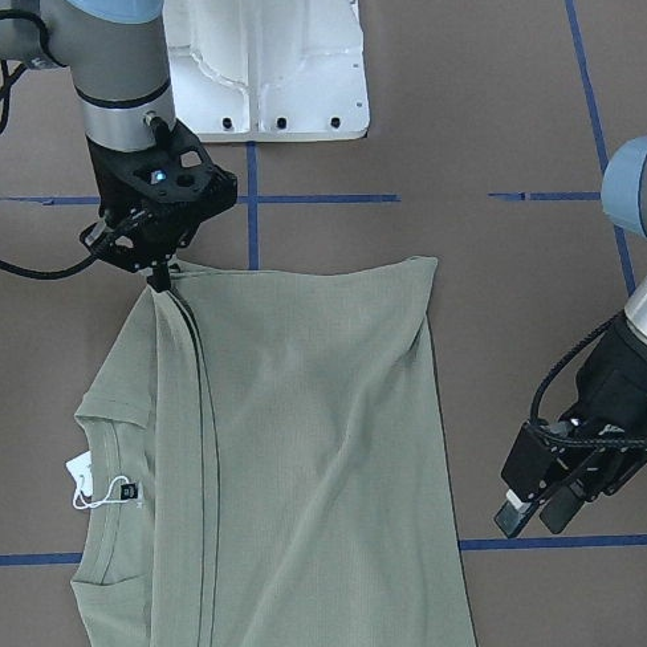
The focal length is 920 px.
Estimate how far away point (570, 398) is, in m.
0.917
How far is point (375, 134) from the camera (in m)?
1.043
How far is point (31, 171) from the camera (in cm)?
100.6
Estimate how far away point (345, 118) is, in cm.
103.0
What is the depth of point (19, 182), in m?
0.996
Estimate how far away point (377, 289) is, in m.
0.934
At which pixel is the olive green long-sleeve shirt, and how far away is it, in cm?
(272, 582), 80.6 cm
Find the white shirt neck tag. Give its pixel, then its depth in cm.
(80, 470), 85.2 cm
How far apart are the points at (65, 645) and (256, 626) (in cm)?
16.6
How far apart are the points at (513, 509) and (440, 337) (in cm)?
29.8
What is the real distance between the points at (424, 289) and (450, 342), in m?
0.060
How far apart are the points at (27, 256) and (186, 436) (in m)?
0.277
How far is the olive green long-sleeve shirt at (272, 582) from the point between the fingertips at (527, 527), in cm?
23.1
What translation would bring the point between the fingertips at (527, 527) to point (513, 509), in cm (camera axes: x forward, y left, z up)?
-3.6, 1.8, 1.7
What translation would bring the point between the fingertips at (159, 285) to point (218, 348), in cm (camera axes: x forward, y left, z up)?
0.3, -5.7, -6.1
